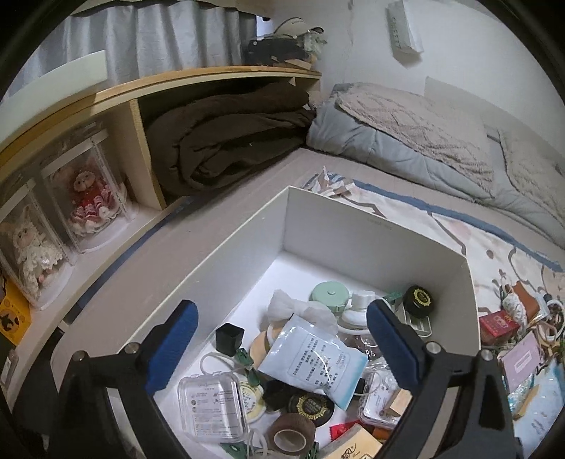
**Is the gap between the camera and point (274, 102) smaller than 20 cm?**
no

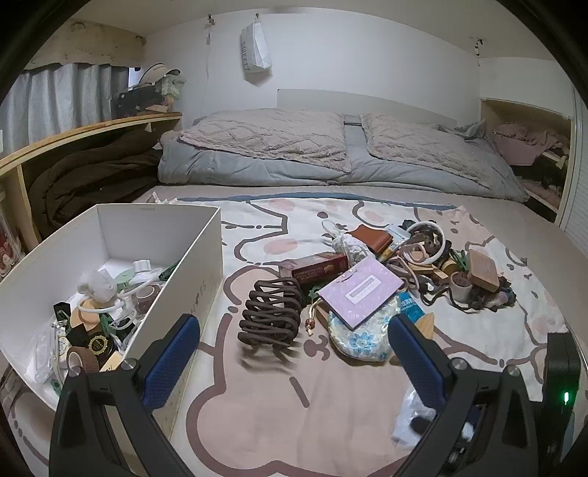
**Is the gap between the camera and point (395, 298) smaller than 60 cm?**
yes

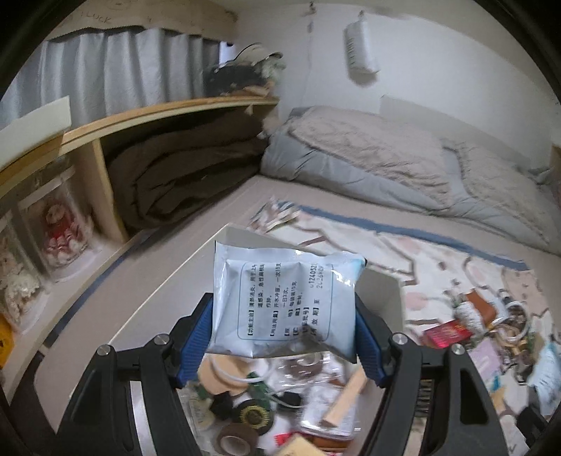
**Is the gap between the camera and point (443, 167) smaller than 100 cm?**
yes

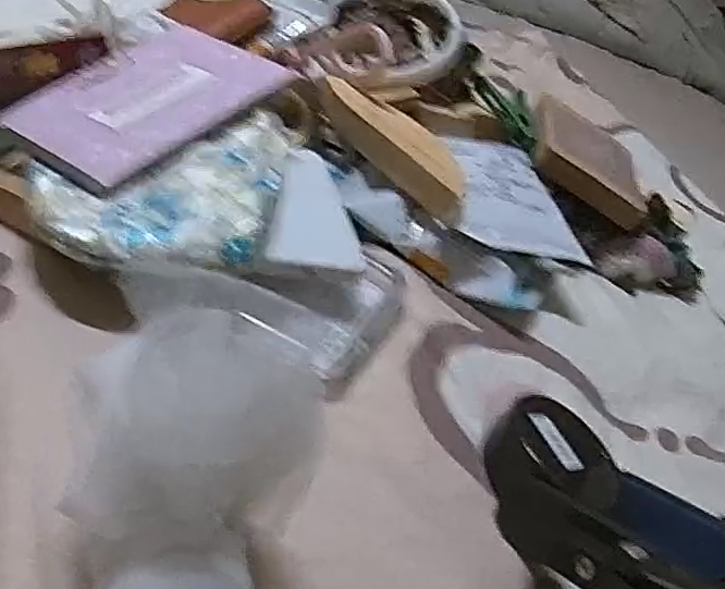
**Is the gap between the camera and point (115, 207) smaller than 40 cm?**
yes

